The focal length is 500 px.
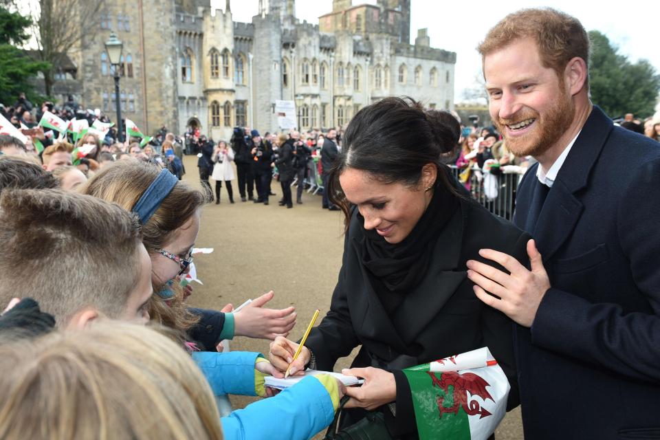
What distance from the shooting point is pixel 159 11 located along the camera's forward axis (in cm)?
3956

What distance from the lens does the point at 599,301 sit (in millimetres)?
1713

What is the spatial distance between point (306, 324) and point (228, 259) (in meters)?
3.44

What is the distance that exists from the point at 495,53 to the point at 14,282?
1704mm

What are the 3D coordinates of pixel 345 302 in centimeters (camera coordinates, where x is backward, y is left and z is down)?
(-238, -7, 39)

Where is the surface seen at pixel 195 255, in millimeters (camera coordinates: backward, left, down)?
(-8953, 2390, 630)

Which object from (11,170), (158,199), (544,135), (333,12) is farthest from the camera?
(333,12)

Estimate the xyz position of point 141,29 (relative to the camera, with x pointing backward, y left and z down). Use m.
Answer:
(-39.66, 14.86, -14.97)

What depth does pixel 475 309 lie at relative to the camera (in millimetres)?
1974

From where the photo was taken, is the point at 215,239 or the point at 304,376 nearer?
the point at 304,376

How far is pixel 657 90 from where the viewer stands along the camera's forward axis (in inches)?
1077

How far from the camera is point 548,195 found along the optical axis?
186cm

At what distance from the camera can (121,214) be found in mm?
1477

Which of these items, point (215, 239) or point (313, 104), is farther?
point (313, 104)

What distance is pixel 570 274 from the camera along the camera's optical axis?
174 centimetres

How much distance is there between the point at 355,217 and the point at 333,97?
172 ft

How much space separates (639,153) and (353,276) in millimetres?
1175

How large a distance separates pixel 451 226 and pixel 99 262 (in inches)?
52.4

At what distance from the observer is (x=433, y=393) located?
181 cm

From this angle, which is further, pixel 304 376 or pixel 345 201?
pixel 345 201

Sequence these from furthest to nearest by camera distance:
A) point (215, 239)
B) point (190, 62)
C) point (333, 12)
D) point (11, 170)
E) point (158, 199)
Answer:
point (333, 12) > point (190, 62) > point (215, 239) > point (11, 170) > point (158, 199)

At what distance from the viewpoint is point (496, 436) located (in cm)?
373

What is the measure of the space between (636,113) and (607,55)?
3.63 meters
